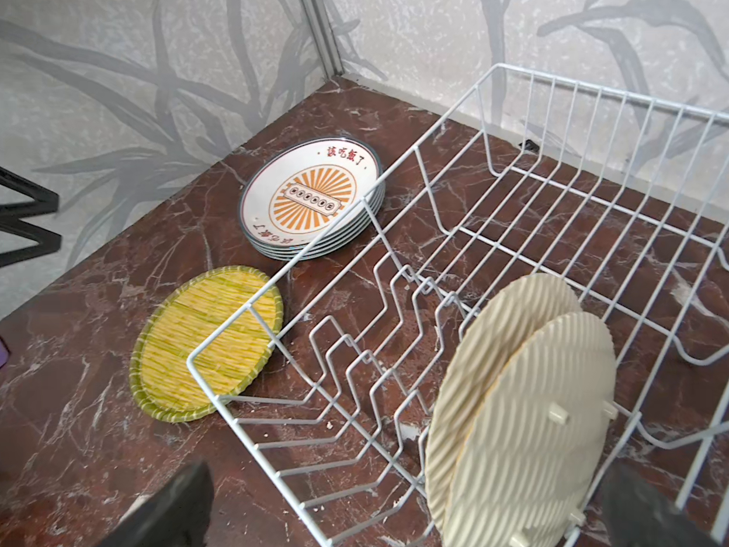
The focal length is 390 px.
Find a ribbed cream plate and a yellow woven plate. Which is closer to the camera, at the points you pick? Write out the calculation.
Ribbed cream plate: at (538, 296), depth ≈ 24.3 cm
Yellow woven plate: at (199, 306), depth ≈ 48.3 cm
Comparison: 24.3 < 48.3
Closer: ribbed cream plate
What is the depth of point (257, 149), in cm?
68.2
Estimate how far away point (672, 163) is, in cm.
46.2
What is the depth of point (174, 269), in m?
0.550
